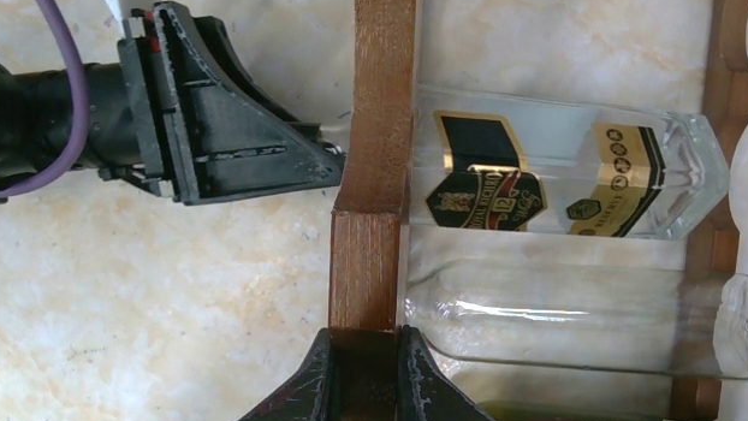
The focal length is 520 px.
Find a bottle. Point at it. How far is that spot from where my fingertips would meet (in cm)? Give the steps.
Where the fingertips would meet: pixel (375, 339), depth ≈ 14.9 cm
Bottle: pixel (634, 320), depth ≈ 35.5 cm
Forward = object depth − fingertip depth = 35.5 − 14.9 = 20.6 cm
Right of the fingertips ≈ 17.2 cm
Down from the fingertips ≈ 1.6 cm
Total distance = √(forward² + right² + down²) = √(20.6² + 17.2² + 1.6²) = 26.9 cm
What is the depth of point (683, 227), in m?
0.290
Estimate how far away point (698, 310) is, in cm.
34.4
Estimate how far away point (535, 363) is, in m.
0.369
